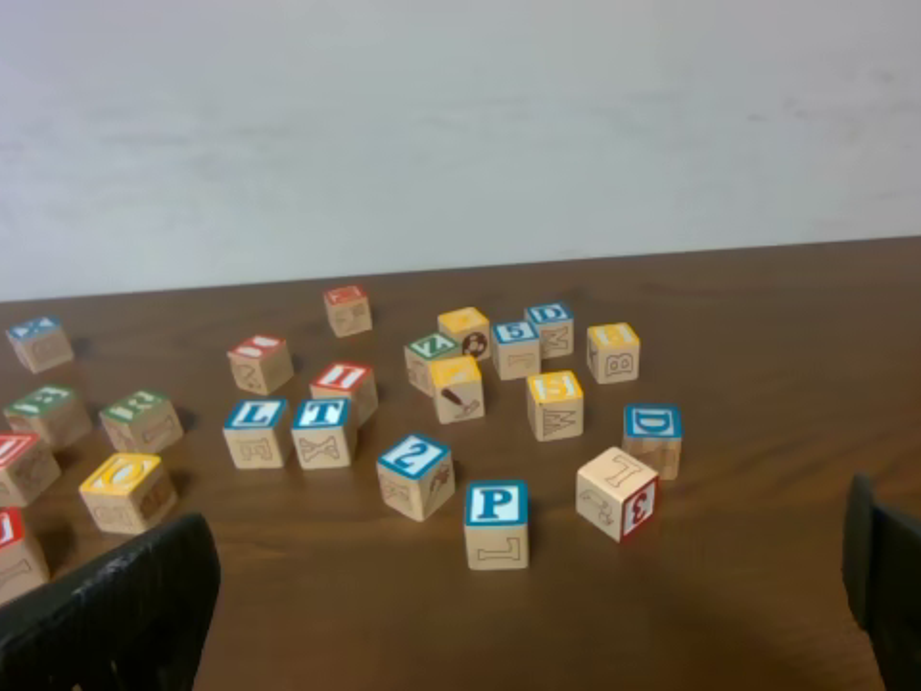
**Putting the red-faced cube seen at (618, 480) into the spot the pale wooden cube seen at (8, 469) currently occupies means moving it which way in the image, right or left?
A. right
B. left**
B

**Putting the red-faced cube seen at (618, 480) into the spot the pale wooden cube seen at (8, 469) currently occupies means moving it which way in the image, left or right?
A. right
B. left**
B

